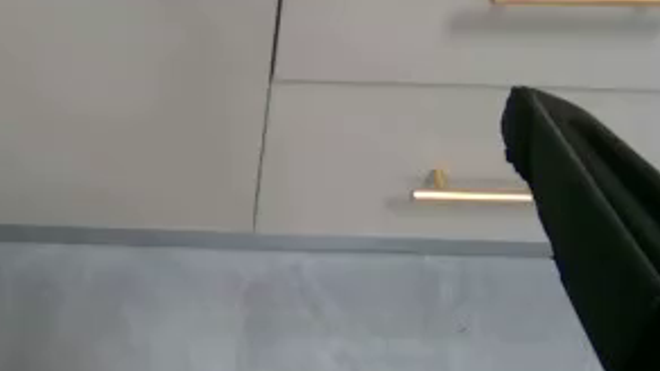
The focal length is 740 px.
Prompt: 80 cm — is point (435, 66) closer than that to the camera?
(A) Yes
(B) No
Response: A

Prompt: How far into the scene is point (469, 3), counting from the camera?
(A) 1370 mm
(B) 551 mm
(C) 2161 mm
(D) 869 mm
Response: B

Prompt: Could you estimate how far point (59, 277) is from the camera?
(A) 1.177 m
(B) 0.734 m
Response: B

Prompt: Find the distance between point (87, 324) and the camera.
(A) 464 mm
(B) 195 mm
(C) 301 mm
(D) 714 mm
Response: D

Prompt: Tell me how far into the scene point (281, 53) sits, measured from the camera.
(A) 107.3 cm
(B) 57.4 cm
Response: B

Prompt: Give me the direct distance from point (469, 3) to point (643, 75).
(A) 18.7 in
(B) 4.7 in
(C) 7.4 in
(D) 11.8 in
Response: C

